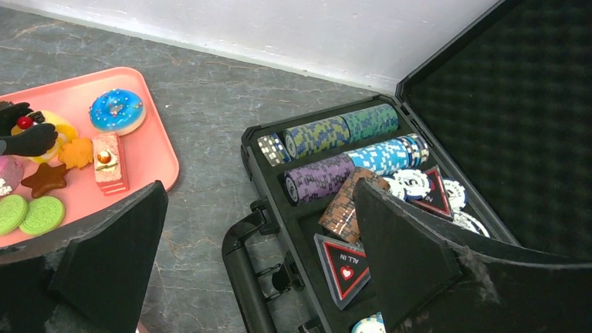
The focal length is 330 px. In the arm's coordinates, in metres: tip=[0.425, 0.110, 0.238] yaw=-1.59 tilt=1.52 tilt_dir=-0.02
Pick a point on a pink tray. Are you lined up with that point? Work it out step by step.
Pink tray: pixel (65, 97)
Where the gripper would land if it went straight down: (242, 296)
Gap right in the image ≈ -0.251 m
Gap up in the image ≈ 0.251 m
Image right, in the arm's axes = (cos(yaw), sin(yaw)) = (cos(-1.59), sin(-1.59)) = (-0.019, -1.000)
Image up, in the arm's axes = (-sin(yaw), cos(yaw)) = (1.000, -0.019)
Move = gap right × image right + gap up × image up = -0.251 × (-0.019, -1.000) + 0.251 × (1.000, -0.019) = (0.256, 0.246) m
New position = tip + move = (0.425, 0.110) + (0.256, 0.246) = (0.681, 0.356) m
Length of the move = √(0.256² + 0.246²) = 0.355 m
Lined up (within 0.02 m)? 0.355 ≥ 0.02, so no
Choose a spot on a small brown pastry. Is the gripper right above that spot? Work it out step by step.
Small brown pastry: pixel (47, 180)
Where the gripper would land if it went straight down: (242, 296)
Gap right in the image ≈ -0.222 m
Gap up in the image ≈ 0.118 m
Image right, in the arm's axes = (cos(yaw), sin(yaw)) = (cos(-1.59), sin(-1.59)) = (-0.019, -1.000)
Image up, in the arm's axes = (-sin(yaw), cos(yaw)) = (1.000, -0.019)
Move = gap right × image right + gap up × image up = -0.222 × (-0.019, -1.000) + 0.118 × (1.000, -0.019) = (0.122, 0.220) m
New position = tip + move = (0.425, 0.110) + (0.122, 0.220) = (0.547, 0.330) m
Length of the move = √(0.122² + 0.220²) = 0.252 m
Lined up (within 0.02 m)? 0.252 ≥ 0.02, so no
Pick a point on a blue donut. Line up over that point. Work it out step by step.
Blue donut: pixel (118, 107)
Where the gripper would land if it went straight down: (242, 296)
Gap right in the image ≈ -0.164 m
Gap up in the image ≈ 0.215 m
Image right, in the arm's axes = (cos(yaw), sin(yaw)) = (cos(-1.59), sin(-1.59)) = (-0.019, -1.000)
Image up, in the arm's axes = (-sin(yaw), cos(yaw)) = (1.000, -0.019)
Move = gap right × image right + gap up × image up = -0.164 × (-0.019, -1.000) + 0.215 × (1.000, -0.019) = (0.218, 0.160) m
New position = tip + move = (0.425, 0.110) + (0.218, 0.160) = (0.643, 0.270) m
Length of the move = √(0.218² + 0.160²) = 0.270 m
Lined up to begin with (within 0.02 m)? 0.270 ≥ 0.02, so no
